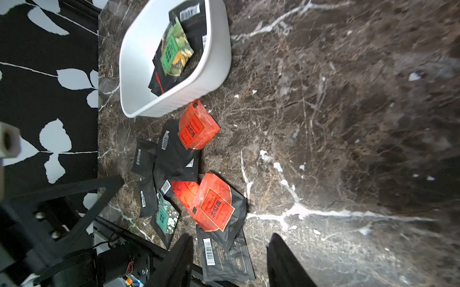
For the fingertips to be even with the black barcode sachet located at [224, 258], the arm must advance 8.4 centimeters.
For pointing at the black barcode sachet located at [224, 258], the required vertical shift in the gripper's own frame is down.
